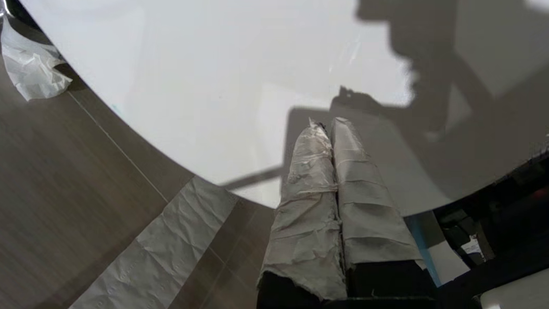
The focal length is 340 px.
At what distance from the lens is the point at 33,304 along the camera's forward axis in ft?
1.484

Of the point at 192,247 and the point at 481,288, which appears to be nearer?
the point at 481,288

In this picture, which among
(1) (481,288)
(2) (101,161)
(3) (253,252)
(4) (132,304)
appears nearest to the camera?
(1) (481,288)

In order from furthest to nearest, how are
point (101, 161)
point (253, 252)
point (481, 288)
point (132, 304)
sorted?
point (253, 252) > point (101, 161) > point (132, 304) > point (481, 288)

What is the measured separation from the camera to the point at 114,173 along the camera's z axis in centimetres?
61.7

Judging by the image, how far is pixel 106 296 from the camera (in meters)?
0.433

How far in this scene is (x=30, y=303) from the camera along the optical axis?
0.451 metres

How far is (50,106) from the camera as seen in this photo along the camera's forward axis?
1.887 ft

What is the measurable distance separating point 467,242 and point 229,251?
18.68 inches

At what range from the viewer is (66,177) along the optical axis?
550mm

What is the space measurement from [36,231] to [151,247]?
15.5cm

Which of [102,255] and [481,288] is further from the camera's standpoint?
[102,255]

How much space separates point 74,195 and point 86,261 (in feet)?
0.340

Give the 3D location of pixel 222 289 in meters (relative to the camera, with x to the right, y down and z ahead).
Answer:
(-0.105, 0.275, 0.697)

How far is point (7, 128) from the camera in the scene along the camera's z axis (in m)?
0.512

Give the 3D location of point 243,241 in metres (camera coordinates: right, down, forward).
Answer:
(-0.072, 0.202, 0.797)

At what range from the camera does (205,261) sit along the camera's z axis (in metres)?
0.697

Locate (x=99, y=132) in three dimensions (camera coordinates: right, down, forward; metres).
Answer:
(-0.314, -0.041, 0.626)

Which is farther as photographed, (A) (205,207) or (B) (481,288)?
(A) (205,207)

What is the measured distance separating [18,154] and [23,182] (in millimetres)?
43

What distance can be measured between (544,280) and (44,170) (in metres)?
0.636

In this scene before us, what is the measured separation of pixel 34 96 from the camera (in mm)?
553

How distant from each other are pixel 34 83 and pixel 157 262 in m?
0.343
